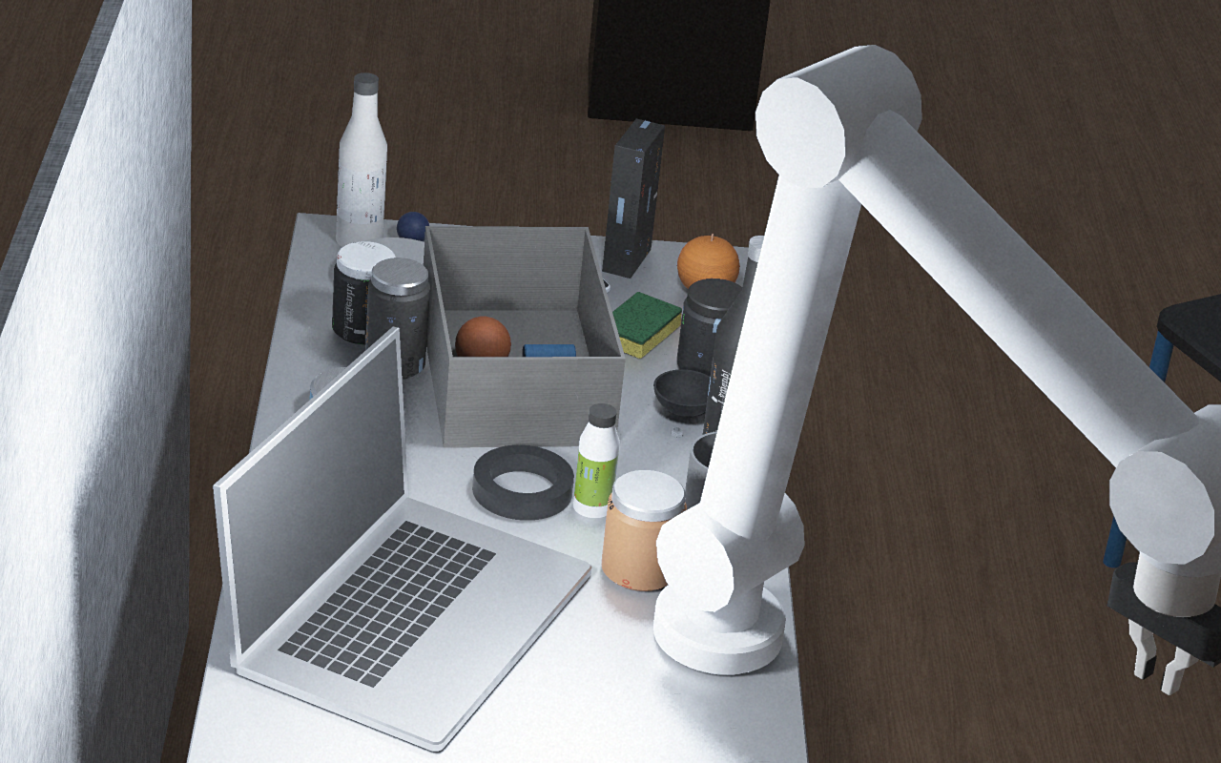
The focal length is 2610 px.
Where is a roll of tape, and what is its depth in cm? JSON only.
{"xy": [519, 501], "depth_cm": 286.8}
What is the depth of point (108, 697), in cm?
296.0
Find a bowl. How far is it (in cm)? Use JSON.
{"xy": [682, 391], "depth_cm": 311.7}
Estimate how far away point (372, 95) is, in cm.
324.2
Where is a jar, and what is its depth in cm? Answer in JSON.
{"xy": [400, 308], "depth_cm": 303.5}
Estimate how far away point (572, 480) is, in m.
2.911
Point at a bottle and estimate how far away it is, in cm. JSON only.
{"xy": [362, 168], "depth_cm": 327.5}
